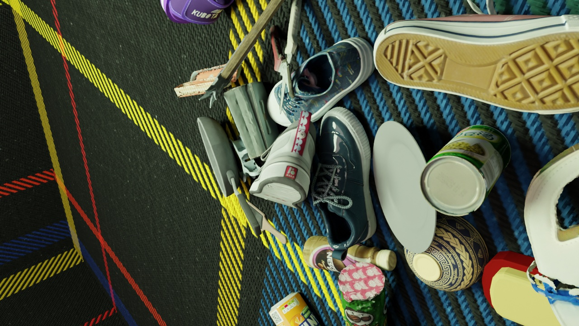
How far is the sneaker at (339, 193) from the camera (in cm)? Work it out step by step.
Edge pixels: (332, 109), (342, 260)
Physical size parallel to the image plane ≈ 23.7 cm
Size in the image = √((342 - 332)² + (260 - 109)²) = 151 px
Focal length ≈ 420 px
Distance = focal length × physical size / size in the image = 420 × 23.7 / 151 = 65.9 cm
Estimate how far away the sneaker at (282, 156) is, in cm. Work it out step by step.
Edge pixels: (307, 111), (275, 202)
Physical size parallel to the image plane ≈ 16.4 cm
Size in the image = √((307 - 275)² + (202 - 111)²) = 96 px
Distance = focal length × physical size / size in the image = 420 × 16.4 / 96 = 71.7 cm
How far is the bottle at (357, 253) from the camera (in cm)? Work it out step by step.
Edge pixels: (303, 249), (394, 267)
Physical size parallel to the image plane ≈ 16.1 cm
Size in the image = √((394 - 303)² + (267 - 249)²) = 93 px
Distance = focal length × physical size / size in the image = 420 × 16.1 / 93 = 72.7 cm
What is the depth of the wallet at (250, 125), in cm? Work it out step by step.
Edge pixels: (231, 88), (259, 157)
Physical size parallel to the image plane ≈ 13.2 cm
Size in the image = √((259 - 231)² + (157 - 88)²) = 74 px
Distance = focal length × physical size / size in the image = 420 × 13.2 / 74 = 74.9 cm
